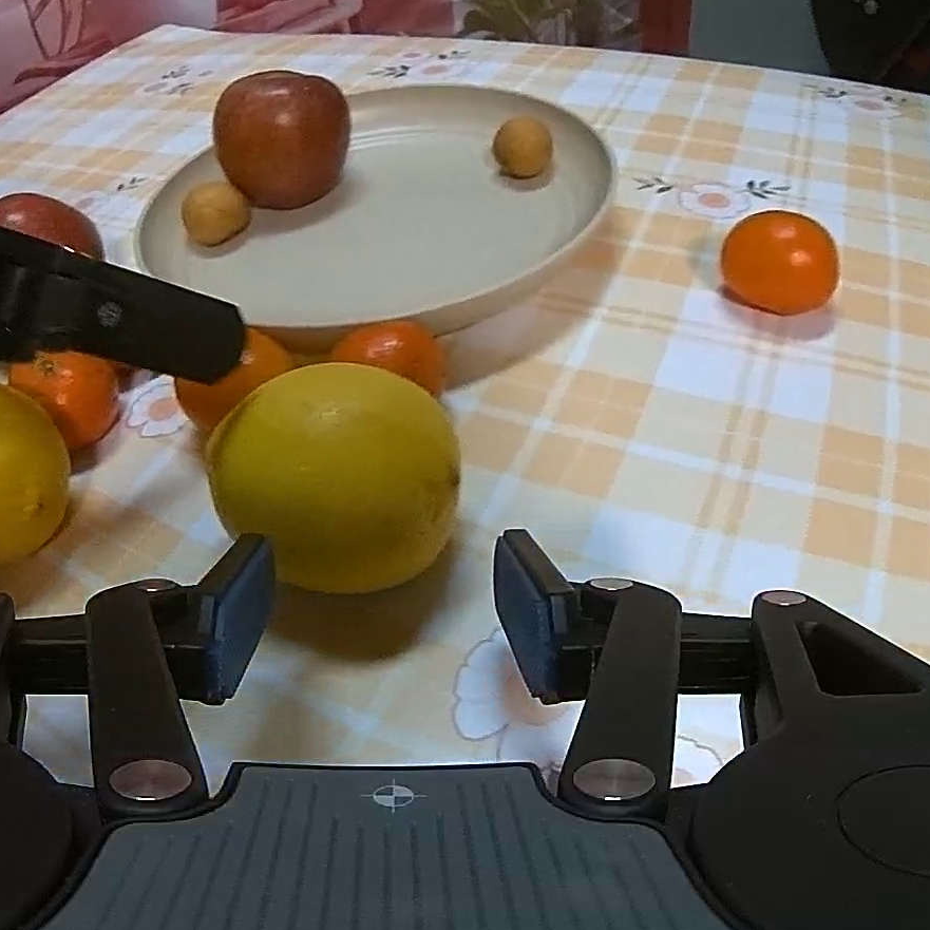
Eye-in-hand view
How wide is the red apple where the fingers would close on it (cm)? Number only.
5.8

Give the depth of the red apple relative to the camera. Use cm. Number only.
31.4

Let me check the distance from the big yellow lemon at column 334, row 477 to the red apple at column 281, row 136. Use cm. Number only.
19.0

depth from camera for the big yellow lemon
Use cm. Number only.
16.8

